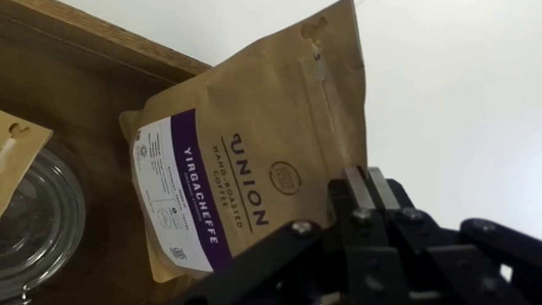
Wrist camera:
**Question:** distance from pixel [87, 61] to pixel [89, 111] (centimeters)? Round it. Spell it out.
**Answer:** five centimetres

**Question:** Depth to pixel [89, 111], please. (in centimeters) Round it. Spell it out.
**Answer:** thirty-six centimetres

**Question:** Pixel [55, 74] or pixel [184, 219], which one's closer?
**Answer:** pixel [184, 219]

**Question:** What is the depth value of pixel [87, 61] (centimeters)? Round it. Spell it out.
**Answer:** thirty-two centimetres

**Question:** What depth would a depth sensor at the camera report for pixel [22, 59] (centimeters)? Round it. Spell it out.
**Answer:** thirty-four centimetres

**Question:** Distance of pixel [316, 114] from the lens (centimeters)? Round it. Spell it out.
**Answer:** seventeen centimetres

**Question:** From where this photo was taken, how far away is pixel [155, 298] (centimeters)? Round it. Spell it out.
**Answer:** thirty-nine centimetres

